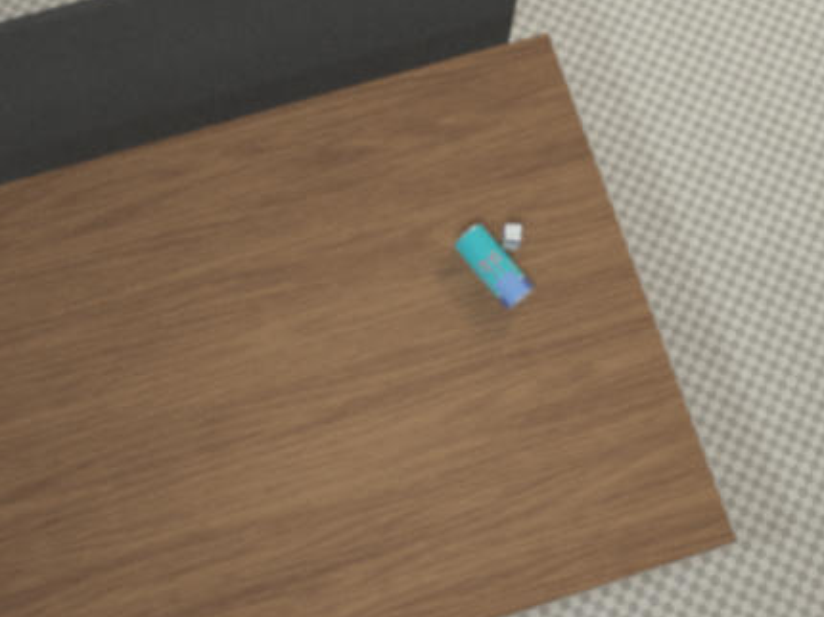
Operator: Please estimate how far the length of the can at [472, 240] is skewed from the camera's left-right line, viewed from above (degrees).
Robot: 51
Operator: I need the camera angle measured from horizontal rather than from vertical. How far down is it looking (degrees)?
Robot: 80
